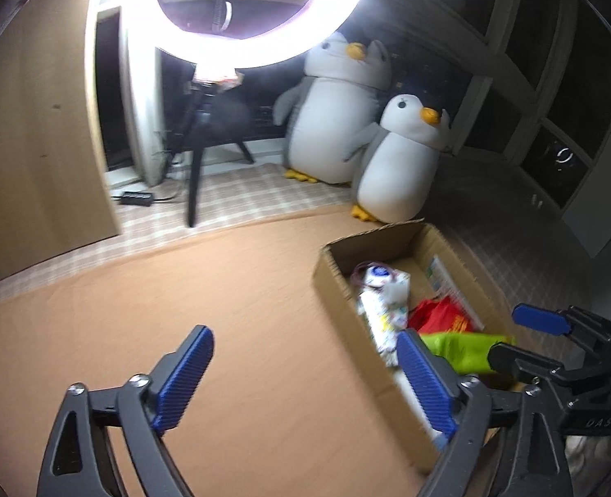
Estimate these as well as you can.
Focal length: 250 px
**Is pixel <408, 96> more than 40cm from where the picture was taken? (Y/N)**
N.

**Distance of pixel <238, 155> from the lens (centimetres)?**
44.6cm.

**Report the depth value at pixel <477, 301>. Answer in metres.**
0.256m.

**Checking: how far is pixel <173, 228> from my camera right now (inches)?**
12.6in.

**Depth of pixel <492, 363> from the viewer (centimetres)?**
11.5cm.

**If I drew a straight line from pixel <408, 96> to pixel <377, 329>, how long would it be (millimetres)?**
285mm.

